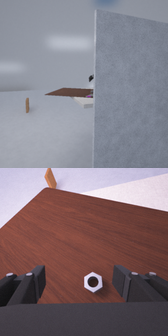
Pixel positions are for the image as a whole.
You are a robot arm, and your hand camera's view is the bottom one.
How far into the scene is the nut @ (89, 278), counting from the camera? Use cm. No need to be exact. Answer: 21 cm
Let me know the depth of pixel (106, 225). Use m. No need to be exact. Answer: 0.27 m
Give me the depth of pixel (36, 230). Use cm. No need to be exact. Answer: 32 cm
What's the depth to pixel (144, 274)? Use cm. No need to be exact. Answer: 20 cm
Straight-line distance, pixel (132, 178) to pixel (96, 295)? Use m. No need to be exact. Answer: 1.73 m
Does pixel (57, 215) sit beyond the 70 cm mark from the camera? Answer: no
